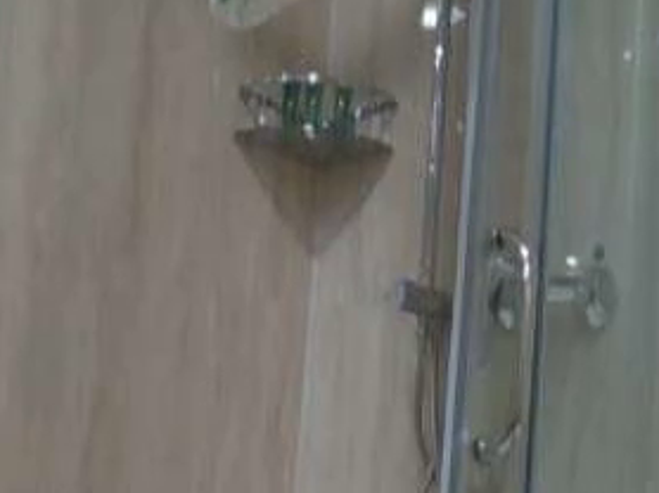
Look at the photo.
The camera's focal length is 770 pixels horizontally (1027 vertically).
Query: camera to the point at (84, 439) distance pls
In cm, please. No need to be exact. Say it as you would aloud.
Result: One hundred twenty-seven centimetres.
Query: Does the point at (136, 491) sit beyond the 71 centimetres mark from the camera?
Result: Yes.
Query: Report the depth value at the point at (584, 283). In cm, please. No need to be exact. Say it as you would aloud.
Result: One hundred eight centimetres.
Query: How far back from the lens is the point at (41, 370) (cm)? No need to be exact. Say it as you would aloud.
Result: One hundred twenty-three centimetres.
